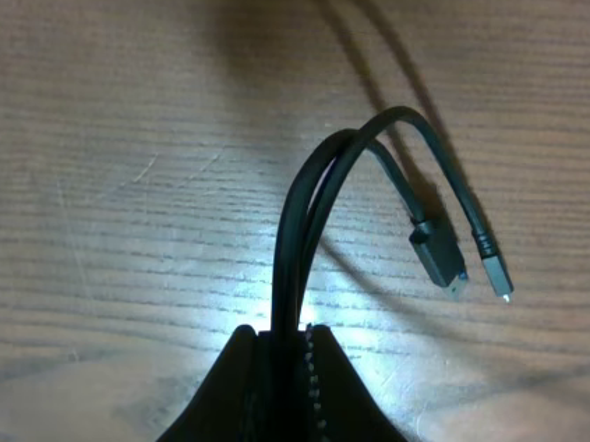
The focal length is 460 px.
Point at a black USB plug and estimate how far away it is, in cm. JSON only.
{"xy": [434, 239], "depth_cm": 17.5}
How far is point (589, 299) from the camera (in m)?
0.188
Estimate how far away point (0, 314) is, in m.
0.187
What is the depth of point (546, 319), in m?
0.190
